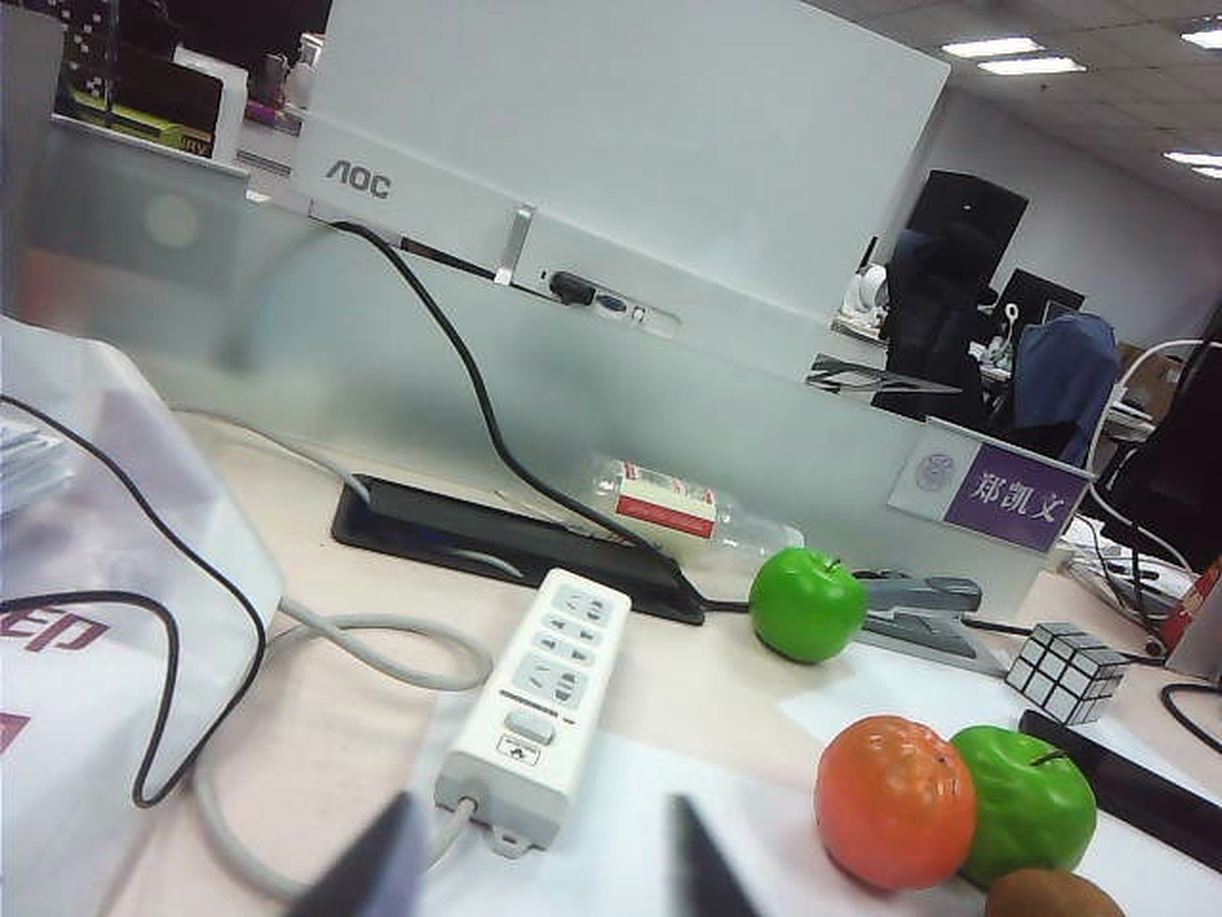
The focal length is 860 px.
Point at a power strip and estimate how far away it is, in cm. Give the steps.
Pixel: (535, 705)
Opposite edges: (485, 686), (592, 736)
Apparent span = √((592 - 485)² + (736 - 686)²) = 118 px
Real span ≈ 5.5 cm
Depth = focal length · real span / apparent span = 860 · 5.5 / 118 = 40.1 cm
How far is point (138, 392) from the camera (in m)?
0.455
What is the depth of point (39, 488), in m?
0.386
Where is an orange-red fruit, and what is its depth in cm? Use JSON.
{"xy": [894, 803], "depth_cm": 39.6}
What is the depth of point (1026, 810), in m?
0.429
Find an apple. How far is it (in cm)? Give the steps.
Pixel: (808, 604)
Opposite edges: (754, 577), (856, 634)
Apparent span = √((856 - 754)² + (634 - 577)²) = 117 px
Real span ≈ 7.9 cm
Depth = focal length · real span / apparent span = 860 · 7.9 / 117 = 58.1 cm
